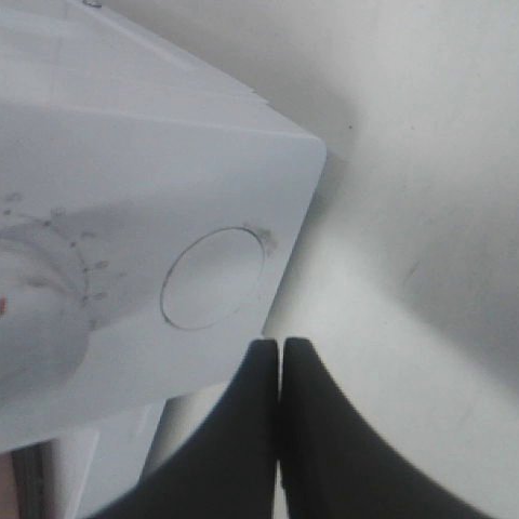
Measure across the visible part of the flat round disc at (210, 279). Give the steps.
Real span ≈ 3.5 cm
Edges: (166, 319), (258, 239)
Span in pixels = sqrt((258 - 166)^2 + (319 - 239)^2) = 122 px
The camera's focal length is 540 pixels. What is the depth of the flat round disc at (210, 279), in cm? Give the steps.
Depth = focal length * real span / span in pixels = 540 * 3.5 / 122 = 15.5 cm
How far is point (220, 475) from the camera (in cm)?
6.8
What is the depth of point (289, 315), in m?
0.199
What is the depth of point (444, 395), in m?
0.154
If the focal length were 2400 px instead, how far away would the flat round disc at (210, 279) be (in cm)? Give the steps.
Depth = focal length * real span / span in pixels = 2400 * 3.5 / 122 = 68.9 cm
